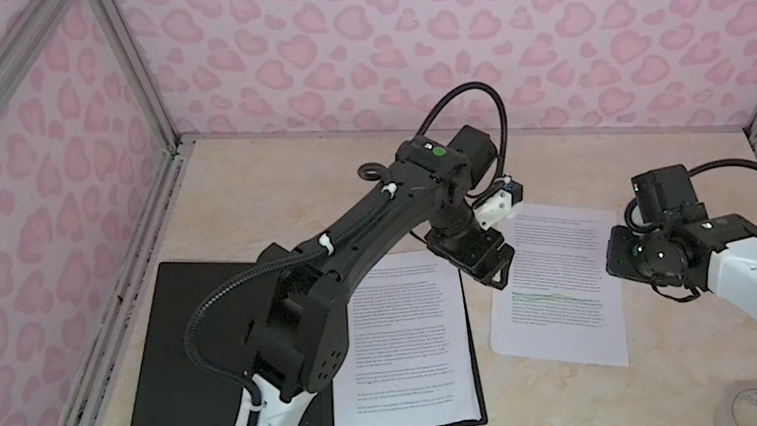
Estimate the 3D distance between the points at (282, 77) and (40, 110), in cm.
40.2
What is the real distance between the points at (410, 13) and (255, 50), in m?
0.289
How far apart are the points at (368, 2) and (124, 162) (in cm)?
52.8
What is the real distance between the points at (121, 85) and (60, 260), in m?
0.337
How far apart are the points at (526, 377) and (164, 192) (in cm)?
75.5
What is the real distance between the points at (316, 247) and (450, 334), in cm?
42.7
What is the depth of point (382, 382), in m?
0.903
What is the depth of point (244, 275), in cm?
50.6
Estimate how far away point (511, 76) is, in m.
1.159
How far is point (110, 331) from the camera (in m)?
1.006
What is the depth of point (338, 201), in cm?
112.6
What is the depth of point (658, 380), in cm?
91.4
